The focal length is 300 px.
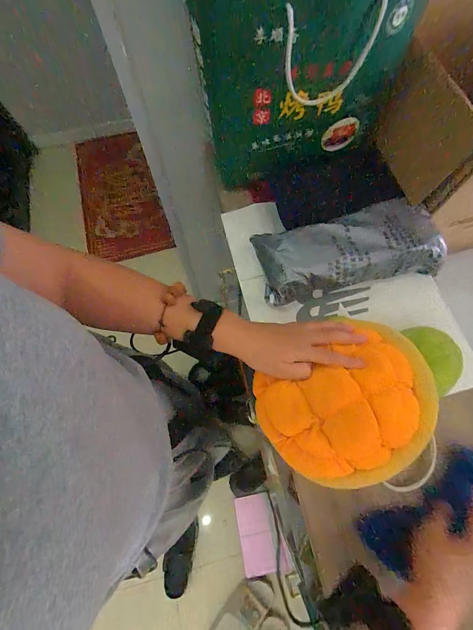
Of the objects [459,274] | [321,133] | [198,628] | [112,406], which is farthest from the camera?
[198,628]

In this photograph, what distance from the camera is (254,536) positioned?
3.880 ft

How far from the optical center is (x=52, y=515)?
0.156m

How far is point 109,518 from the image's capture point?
187mm

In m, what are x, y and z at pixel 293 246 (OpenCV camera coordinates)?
(0.085, -0.103, 0.443)

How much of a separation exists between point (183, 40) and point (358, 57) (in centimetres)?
22.3

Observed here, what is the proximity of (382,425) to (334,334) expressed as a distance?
0.401ft

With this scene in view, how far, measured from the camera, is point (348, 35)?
349 millimetres

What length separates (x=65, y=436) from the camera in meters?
0.174

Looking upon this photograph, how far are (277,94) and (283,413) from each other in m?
0.422

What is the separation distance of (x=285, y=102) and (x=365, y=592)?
606 millimetres

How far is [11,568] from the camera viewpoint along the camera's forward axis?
5.46 inches

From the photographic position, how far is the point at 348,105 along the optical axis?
43.4 cm

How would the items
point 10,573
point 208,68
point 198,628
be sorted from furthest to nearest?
point 198,628 > point 208,68 > point 10,573

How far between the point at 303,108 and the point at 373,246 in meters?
0.221

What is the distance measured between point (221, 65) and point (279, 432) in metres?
0.488

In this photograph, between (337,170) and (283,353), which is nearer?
(283,353)

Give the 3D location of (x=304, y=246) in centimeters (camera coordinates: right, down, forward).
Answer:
(10.1, -10.1, 43.8)

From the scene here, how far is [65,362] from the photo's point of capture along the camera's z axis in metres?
0.194

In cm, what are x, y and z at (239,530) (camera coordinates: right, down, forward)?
(1.3, 87.4, 120.4)

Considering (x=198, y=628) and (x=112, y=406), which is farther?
(x=198, y=628)

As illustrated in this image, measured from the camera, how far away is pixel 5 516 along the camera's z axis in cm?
14.6

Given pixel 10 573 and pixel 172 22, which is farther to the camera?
pixel 172 22
